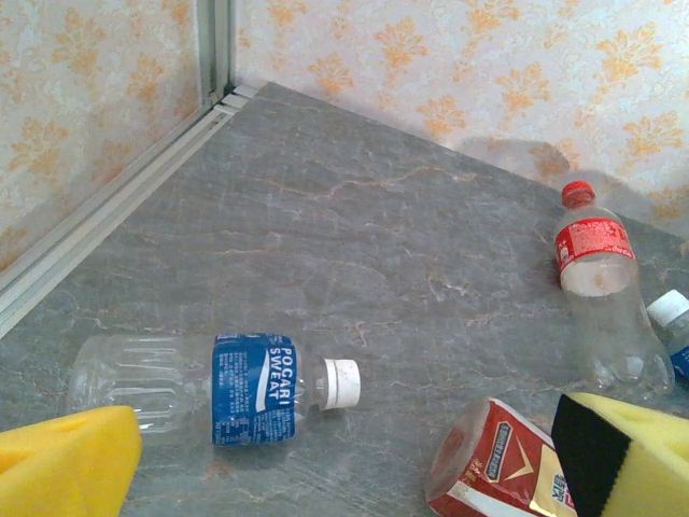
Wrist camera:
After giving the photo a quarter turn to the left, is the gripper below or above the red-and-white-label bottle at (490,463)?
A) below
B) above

A

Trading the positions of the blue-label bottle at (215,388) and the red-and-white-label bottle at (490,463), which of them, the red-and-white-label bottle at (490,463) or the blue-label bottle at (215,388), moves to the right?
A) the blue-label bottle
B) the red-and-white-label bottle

A

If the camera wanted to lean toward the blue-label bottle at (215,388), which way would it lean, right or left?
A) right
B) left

B

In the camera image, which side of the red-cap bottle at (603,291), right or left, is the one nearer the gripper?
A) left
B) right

A

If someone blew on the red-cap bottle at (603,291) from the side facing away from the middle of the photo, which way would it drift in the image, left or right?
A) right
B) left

B

